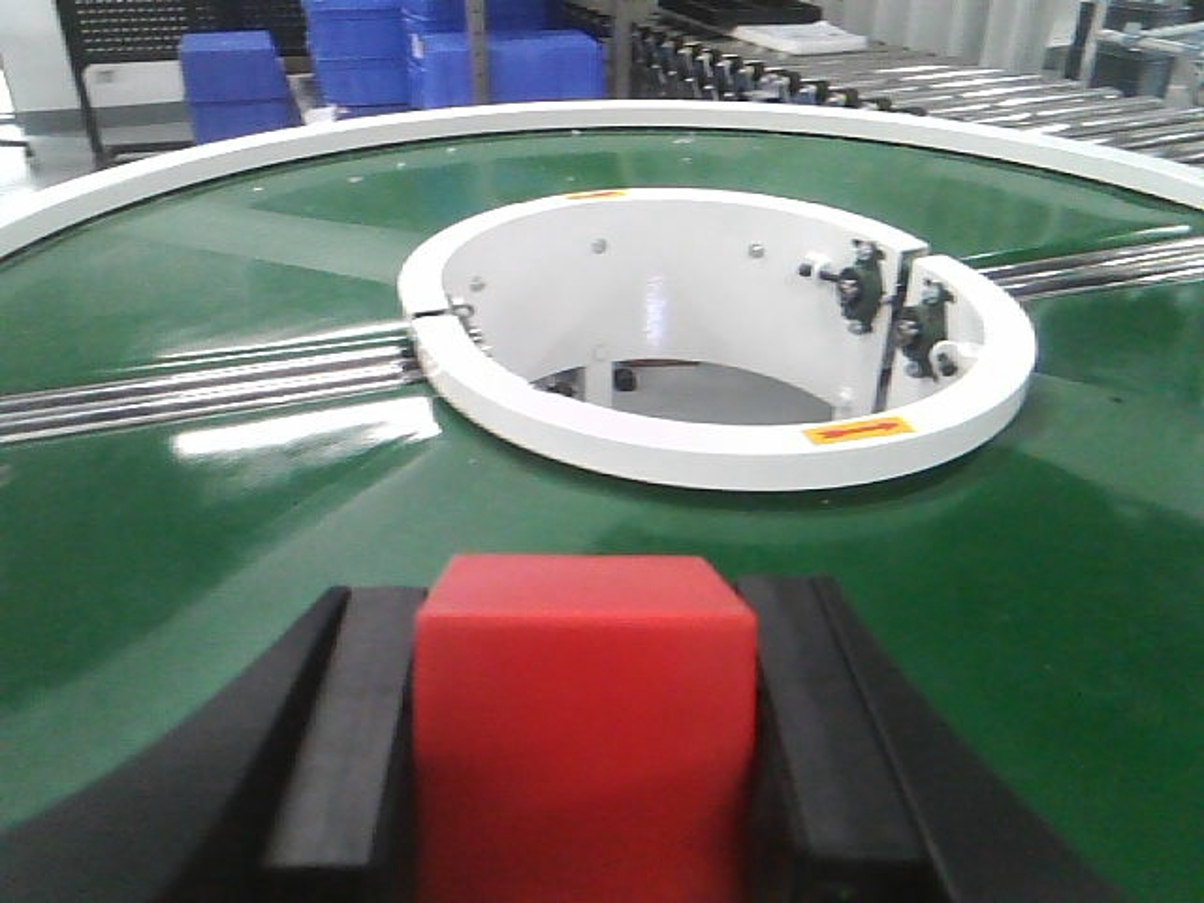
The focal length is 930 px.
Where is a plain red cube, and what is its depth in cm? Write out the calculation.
Location: (589, 697)
Edge pixels: (414, 728), (755, 728)
Size in pixels = 755 − 414 = 341 px
True size ≈ 3.5 cm
Depth = focal length × true size / size in pixels = 930 × 3.5 / 341 = 9.5 cm
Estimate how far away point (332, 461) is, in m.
0.72
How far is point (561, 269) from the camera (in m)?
1.19
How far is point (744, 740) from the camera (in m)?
0.10
